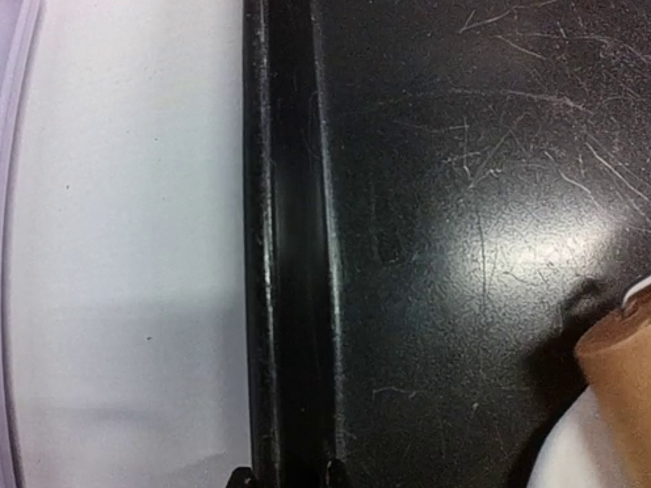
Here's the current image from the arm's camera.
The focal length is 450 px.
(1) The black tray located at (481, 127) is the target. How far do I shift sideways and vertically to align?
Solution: 49 millimetres to the right / 73 millimetres up
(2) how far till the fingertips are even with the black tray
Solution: 44 millimetres
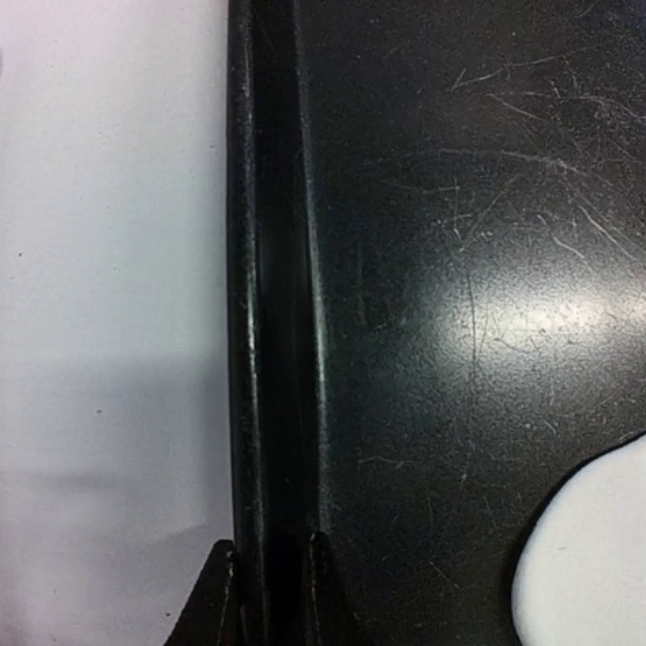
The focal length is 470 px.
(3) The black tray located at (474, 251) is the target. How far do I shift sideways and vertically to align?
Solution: 49 millimetres to the right / 59 millimetres up
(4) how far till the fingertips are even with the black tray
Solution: 37 millimetres
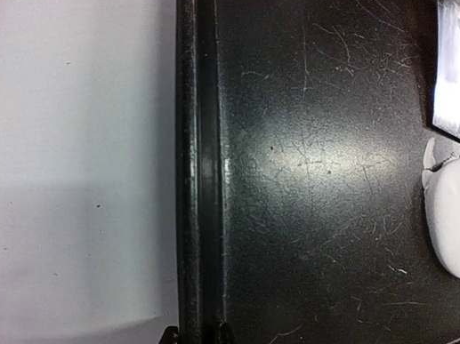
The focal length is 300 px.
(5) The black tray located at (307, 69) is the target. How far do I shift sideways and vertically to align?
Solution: 44 millimetres to the right / 81 millimetres up
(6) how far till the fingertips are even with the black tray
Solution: 58 millimetres
